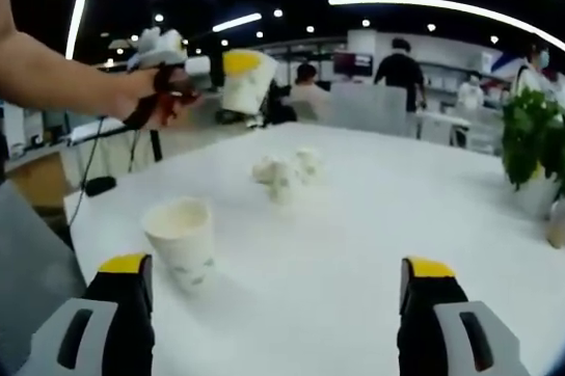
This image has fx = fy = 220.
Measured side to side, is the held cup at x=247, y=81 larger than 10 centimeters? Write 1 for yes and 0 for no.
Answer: 0
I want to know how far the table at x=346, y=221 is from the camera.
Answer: ~34.7 centimeters
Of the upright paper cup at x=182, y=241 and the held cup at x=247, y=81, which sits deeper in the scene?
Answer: The held cup
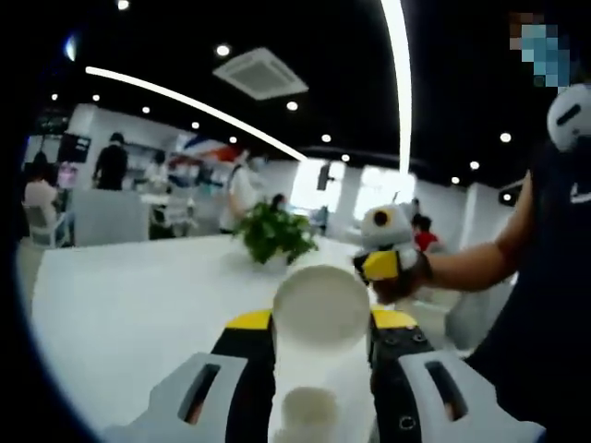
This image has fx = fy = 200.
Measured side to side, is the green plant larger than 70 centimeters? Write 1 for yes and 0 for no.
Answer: 0
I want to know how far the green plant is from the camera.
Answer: ~77.5 centimeters
